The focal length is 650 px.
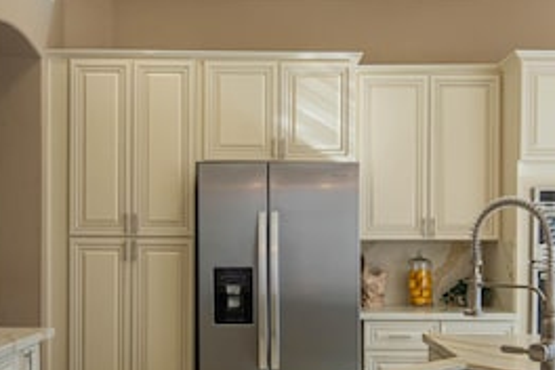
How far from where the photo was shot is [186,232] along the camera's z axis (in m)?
3.96

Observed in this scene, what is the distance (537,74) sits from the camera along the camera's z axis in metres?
3.73

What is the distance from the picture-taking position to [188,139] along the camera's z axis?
13.2 feet

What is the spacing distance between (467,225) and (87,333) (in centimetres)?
238

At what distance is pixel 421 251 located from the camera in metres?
4.29

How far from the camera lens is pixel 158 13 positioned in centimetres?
457

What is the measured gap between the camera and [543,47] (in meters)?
4.25

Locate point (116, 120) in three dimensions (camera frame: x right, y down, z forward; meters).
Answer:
(-0.94, -0.38, 4.06)

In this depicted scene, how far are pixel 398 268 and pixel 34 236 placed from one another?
2.25 m

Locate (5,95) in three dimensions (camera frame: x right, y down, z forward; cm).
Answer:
(-160, -53, 414)

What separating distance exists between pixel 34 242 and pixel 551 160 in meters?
3.07

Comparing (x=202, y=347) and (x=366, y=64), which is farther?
(x=366, y=64)

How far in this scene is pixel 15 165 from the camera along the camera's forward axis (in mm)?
4061

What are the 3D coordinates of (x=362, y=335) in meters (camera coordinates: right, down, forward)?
(0.51, 0.89, 3.78)

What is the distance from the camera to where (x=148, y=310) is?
3.95 meters

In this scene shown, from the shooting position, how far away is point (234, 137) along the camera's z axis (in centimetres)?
400

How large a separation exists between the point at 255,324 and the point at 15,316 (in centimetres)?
147

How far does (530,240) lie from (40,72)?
303 centimetres

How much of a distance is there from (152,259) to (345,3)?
212 centimetres
